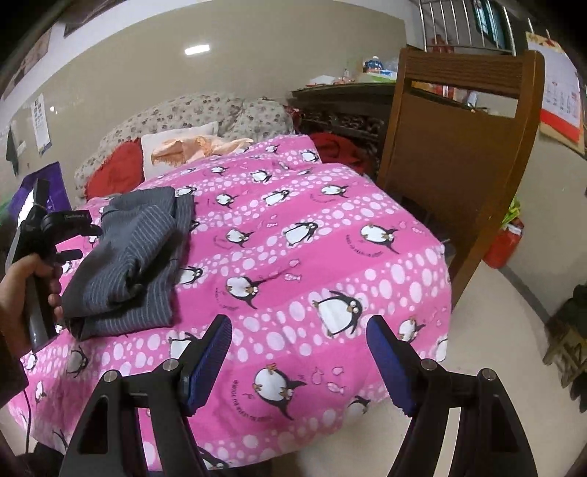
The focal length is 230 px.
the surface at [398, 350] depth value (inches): 3.1
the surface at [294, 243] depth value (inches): 12.6
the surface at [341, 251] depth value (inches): 11.1
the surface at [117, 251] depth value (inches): 10.8
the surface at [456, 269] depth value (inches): 12.5
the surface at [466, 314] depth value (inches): 16.8
